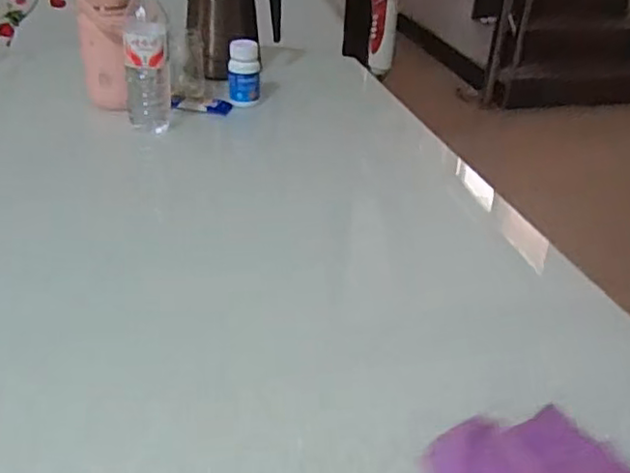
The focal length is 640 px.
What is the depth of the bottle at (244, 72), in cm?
108.1
